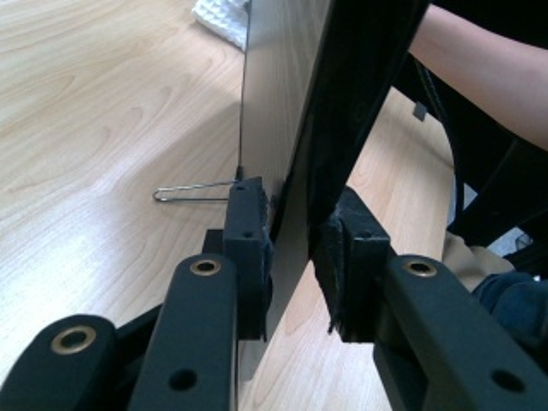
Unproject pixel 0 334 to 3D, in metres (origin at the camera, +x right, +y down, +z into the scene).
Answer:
(-0.159, 0.075, 0.205)

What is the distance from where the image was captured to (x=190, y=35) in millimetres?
445

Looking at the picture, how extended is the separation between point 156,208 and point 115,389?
250 mm

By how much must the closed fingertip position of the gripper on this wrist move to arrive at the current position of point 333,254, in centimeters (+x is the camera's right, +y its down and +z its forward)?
(1.0, 0.9, -2.8)

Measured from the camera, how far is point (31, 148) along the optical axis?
27.4cm

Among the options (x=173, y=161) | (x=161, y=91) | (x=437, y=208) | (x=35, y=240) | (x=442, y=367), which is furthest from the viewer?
(x=437, y=208)

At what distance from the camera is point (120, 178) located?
296 mm

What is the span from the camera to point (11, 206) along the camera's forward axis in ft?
0.80

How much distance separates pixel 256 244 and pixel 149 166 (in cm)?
25.9

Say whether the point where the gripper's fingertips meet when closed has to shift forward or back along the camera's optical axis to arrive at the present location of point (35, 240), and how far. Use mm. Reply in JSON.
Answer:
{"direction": "forward", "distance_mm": 129}

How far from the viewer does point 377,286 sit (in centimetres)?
8.1

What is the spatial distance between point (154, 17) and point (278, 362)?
0.40 meters

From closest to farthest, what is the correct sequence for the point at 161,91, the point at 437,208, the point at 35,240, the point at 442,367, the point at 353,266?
the point at 442,367 → the point at 353,266 → the point at 35,240 → the point at 161,91 → the point at 437,208

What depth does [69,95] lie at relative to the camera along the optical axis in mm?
317

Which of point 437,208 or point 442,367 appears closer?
point 442,367

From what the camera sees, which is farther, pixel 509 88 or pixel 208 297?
pixel 509 88

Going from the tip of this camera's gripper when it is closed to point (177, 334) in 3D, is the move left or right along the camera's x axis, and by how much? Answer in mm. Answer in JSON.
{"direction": "left", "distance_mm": 18}

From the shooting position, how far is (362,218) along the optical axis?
89mm

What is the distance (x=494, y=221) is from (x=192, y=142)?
49.4 cm

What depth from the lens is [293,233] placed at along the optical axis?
0.300 feet

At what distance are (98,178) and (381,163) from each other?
1.103 ft

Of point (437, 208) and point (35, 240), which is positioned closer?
point (35, 240)

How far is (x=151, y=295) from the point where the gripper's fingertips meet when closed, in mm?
183

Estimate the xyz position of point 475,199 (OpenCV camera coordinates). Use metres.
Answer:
(0.313, -0.009, 0.598)

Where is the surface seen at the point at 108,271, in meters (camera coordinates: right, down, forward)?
(-0.116, 0.046, 0.253)

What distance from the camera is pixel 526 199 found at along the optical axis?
21.98 inches

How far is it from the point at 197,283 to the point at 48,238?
0.737 feet
